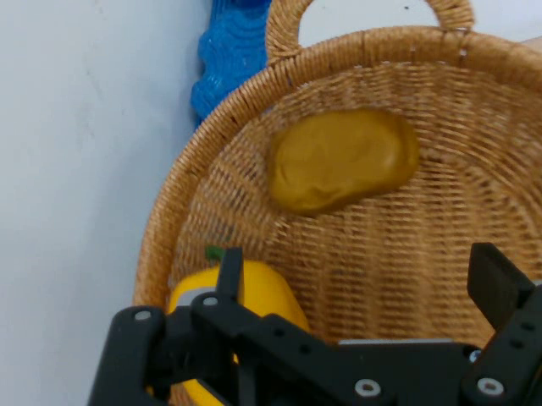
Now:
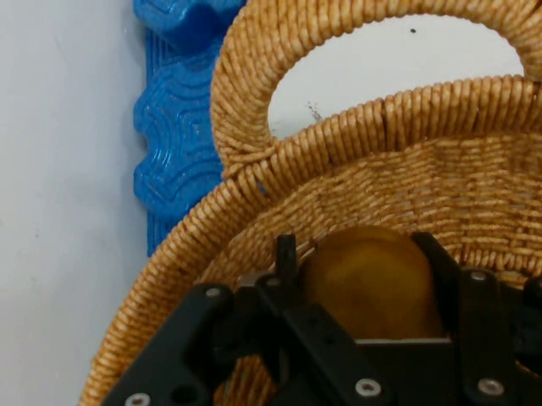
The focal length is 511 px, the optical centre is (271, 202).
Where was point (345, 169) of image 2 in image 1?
[339, 75]
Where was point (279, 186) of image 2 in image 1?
[298, 76]
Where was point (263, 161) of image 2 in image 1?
[291, 57]
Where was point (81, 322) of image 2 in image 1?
[140, 184]
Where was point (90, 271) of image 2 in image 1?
[150, 151]
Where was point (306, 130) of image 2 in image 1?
[319, 43]
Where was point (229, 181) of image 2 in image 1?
[269, 67]
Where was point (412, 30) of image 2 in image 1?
[406, 7]
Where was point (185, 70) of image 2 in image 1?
[243, 17]
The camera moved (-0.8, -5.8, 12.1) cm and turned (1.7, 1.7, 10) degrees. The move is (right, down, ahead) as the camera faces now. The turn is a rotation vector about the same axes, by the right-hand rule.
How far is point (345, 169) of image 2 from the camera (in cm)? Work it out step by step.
Same point in image 1: (339, 75)
Lens distortion: small
Corrected for the turn = (339, 75) rotated by (-1.7, -1.7, -10) degrees = (302, 83)
Parallax in y = 83 - 169 = -86 px
Pixels from centre = 83 - 202 = -119 px
Depth = (focal length * move down - pixels from centre * move ahead) / parallax = (511 * (-5.8) - (-119) * 12.1) / (-86) = (-2963.8 - (-1439.9)) / (-86) = -1523.9 / (-86) = 17.7 cm
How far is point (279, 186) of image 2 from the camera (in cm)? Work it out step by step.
Same point in image 1: (298, 76)
Lens distortion: small
Corrected for the turn = (298, 76) rotated by (-1.7, -1.7, -10) degrees = (262, 91)
Parallax in y = 91 - 186 = -95 px
Pixels from centre = 91 - 202 = -111 px
Depth = (focal length * move down - pixels from centre * move ahead) / parallax = (511 * (-5.8) - (-111) * 12.1) / (-95) = (-2963.8 - (-1343.1)) / (-95) = -1620.7 / (-95) = 17.1 cm
